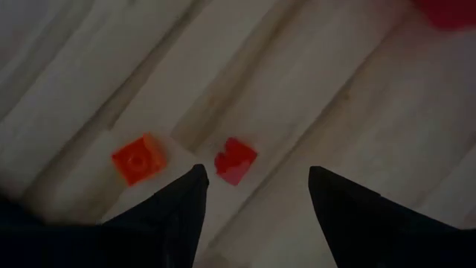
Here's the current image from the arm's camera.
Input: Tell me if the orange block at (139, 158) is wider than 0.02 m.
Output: Yes.
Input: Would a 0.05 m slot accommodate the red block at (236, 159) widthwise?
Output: Yes.
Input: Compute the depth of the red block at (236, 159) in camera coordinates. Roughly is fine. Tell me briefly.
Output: The z-distance from the camera to the red block at (236, 159) is 0.19 m.
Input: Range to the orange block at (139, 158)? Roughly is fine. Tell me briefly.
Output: The range from the camera to the orange block at (139, 158) is 0.19 m.
